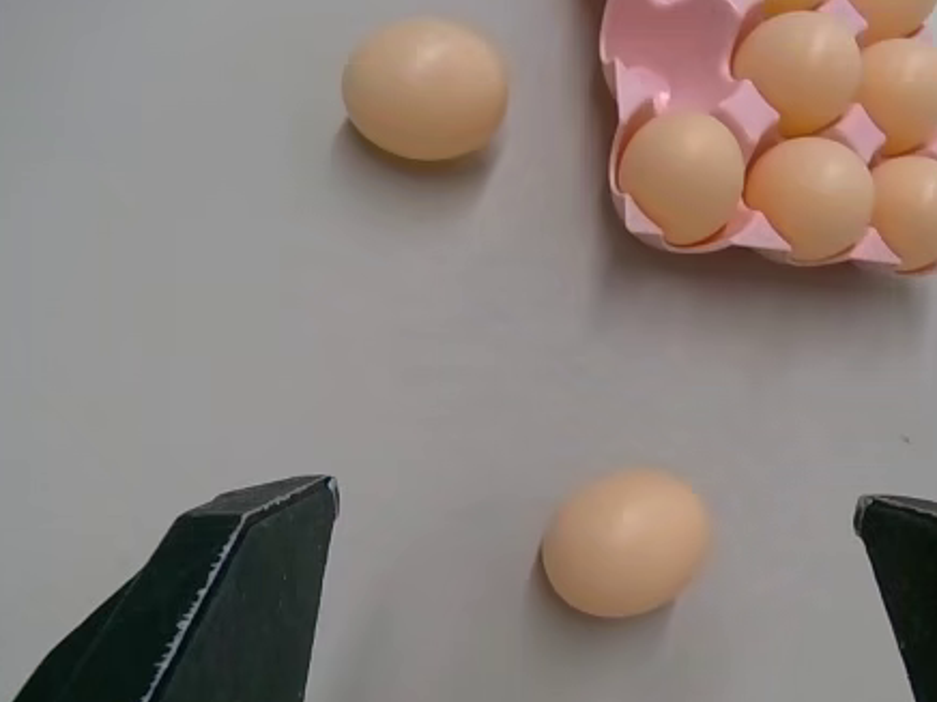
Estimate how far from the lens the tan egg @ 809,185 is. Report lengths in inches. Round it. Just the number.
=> 10
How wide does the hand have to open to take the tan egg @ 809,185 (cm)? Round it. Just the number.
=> 4
